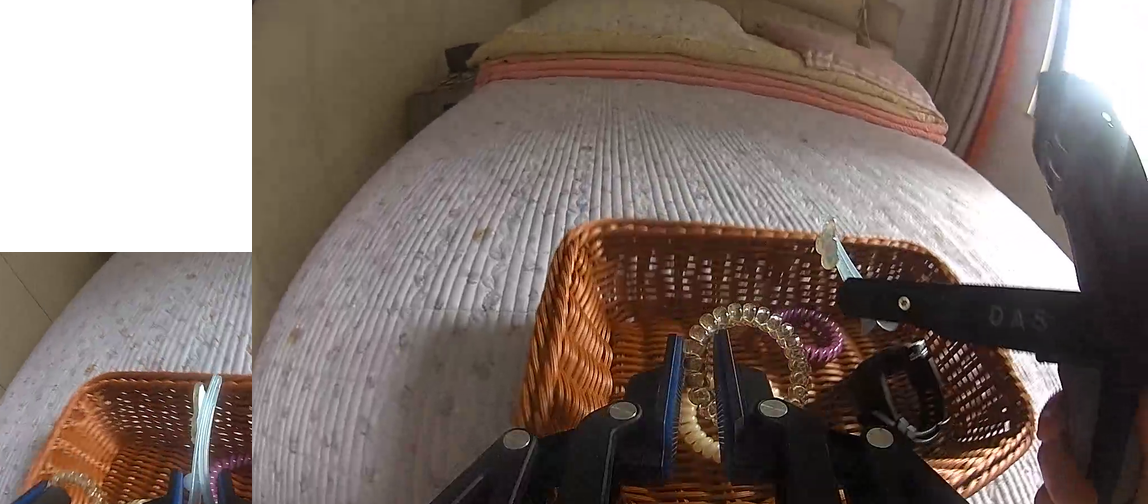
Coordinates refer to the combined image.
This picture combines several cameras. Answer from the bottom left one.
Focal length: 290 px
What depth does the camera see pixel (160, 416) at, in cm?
Depth: 21.6 cm.
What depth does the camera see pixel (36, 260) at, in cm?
Its depth is about 129.7 cm.
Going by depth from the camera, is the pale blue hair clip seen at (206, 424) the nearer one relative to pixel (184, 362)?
Yes.
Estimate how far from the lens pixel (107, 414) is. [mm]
Approximately 250 mm.
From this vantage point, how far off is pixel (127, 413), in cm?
Roughly 24.0 cm from the viewpoint.
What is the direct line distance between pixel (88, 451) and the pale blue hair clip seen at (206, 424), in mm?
Just about 145 mm.
